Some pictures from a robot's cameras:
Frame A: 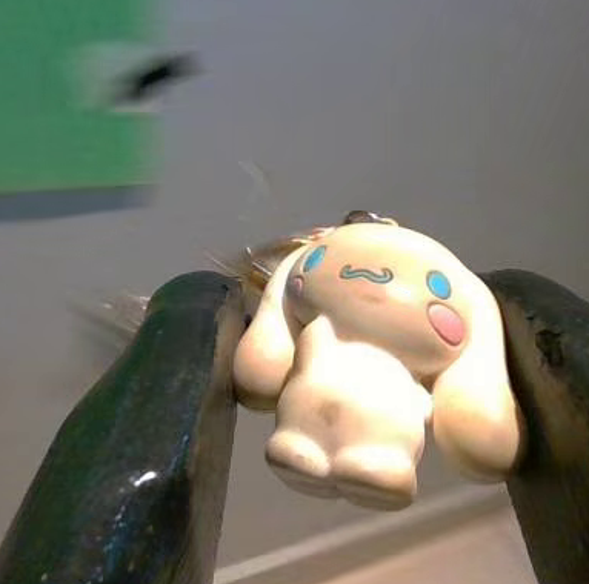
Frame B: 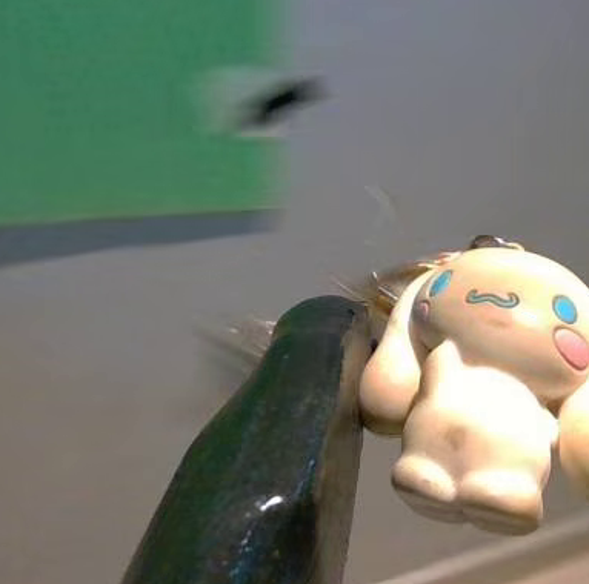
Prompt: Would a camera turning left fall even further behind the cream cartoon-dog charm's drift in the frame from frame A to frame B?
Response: Yes.

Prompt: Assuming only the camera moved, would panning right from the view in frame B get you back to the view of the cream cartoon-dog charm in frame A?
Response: Yes.

